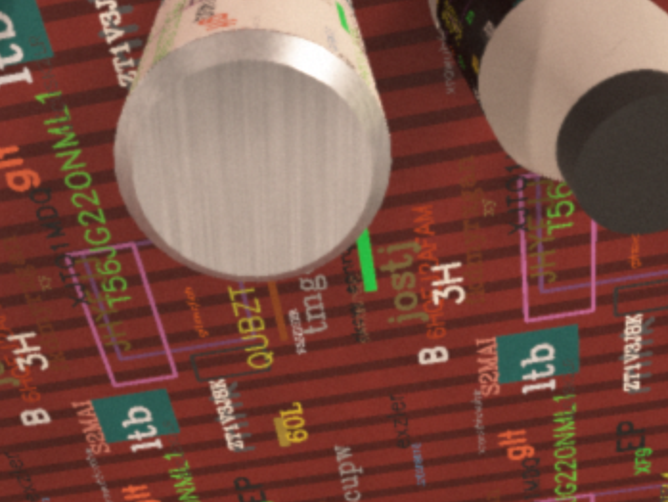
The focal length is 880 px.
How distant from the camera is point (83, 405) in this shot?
363mm

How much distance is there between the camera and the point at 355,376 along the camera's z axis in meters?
0.364

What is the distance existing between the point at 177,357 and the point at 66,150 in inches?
3.85

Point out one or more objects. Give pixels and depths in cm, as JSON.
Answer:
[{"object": "can", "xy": [253, 104], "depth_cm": 15.7}, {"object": "bottle", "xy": [578, 73], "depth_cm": 18.4}]

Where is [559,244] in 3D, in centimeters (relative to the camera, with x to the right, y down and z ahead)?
(8.5, -0.2, 33.7)

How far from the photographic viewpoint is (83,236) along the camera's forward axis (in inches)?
12.63

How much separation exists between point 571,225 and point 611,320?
0.164 feet

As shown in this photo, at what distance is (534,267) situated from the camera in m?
0.341

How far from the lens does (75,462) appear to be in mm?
380

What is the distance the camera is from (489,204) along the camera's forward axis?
325mm

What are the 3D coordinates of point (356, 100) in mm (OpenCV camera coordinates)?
(4, -27, 160)

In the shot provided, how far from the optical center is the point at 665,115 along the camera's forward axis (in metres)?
0.168

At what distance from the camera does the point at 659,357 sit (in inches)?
14.50
